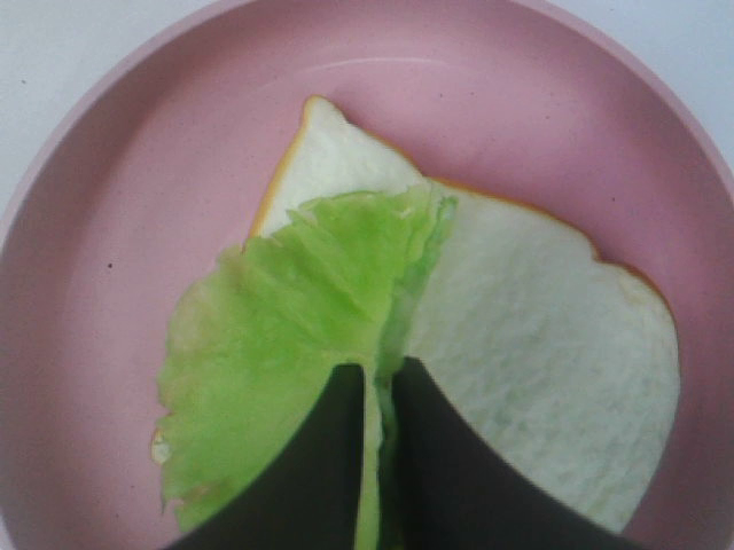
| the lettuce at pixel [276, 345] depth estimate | 149 millimetres |
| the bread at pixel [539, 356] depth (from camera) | 158 millimetres |
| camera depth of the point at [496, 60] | 168 millimetres |
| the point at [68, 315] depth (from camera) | 161 millimetres |
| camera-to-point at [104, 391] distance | 167 millimetres |
